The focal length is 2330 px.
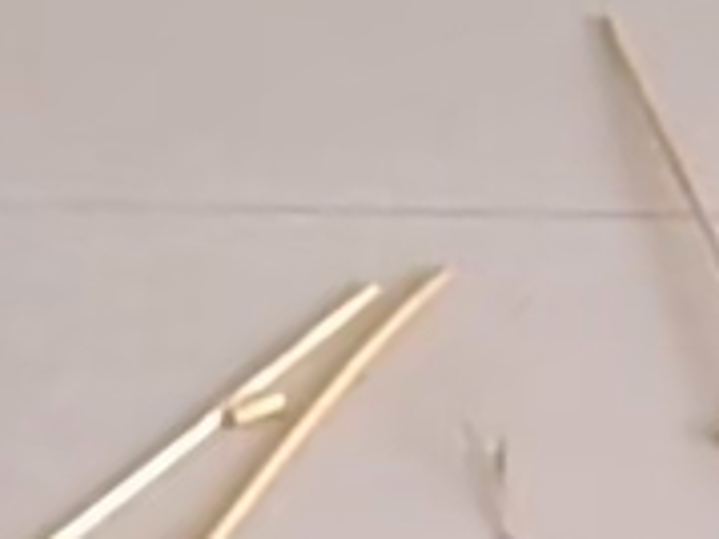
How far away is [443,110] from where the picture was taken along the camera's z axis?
1275 mm

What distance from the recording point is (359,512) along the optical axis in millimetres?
1064

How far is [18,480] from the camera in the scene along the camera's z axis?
3.522ft

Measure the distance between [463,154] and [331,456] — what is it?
22.6 centimetres

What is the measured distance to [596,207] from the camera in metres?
1.207

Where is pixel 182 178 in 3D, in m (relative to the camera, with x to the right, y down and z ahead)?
(-0.094, -0.048, 1.254)

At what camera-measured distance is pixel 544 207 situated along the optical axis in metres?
1.210

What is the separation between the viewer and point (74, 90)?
1318 mm

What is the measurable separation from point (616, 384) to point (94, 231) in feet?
0.954

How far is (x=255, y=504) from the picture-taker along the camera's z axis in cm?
106.9

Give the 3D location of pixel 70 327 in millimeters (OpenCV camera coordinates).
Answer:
(-142, 29, 1153)

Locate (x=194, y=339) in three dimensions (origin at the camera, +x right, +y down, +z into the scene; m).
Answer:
(-0.081, 0.035, 1.146)

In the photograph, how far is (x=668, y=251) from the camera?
118.2 centimetres

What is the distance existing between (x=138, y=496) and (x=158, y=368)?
8.4 centimetres

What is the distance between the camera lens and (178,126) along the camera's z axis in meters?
1.291
